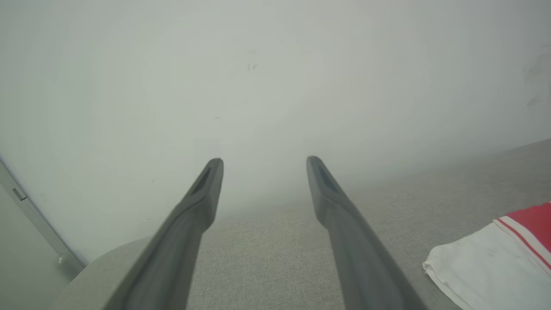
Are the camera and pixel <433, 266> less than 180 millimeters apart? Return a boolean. False
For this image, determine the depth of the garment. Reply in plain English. 209 millimeters, roughly.
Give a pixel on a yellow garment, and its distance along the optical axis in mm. I can't answer that: there isn't a yellow garment in the photo.
